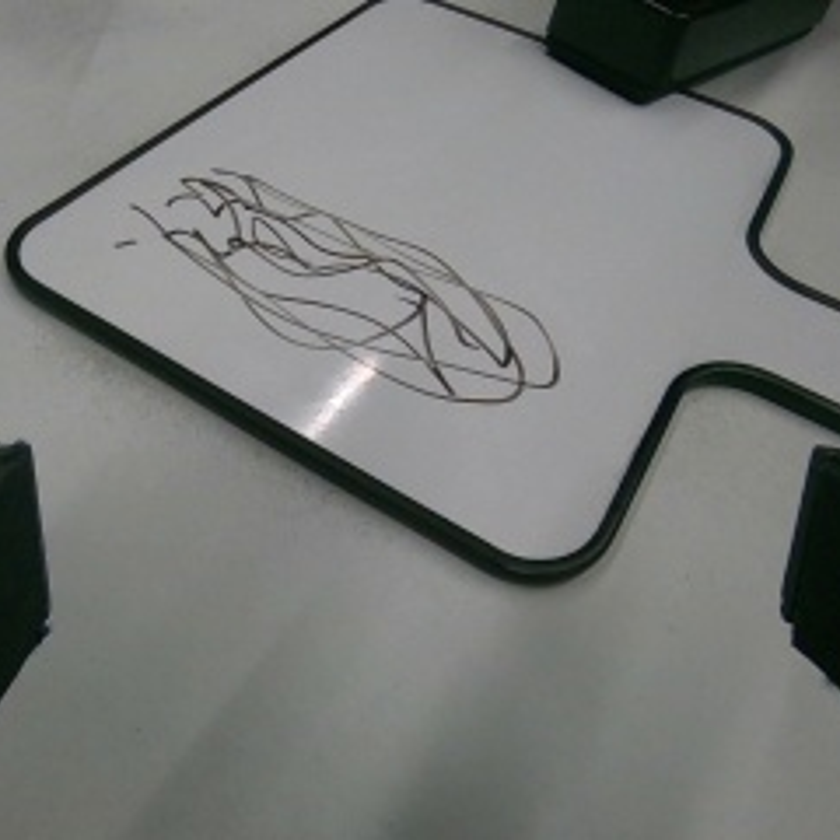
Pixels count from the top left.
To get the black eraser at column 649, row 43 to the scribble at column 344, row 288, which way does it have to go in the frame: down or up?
down
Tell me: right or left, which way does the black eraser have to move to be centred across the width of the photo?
left
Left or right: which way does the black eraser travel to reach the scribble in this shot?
left
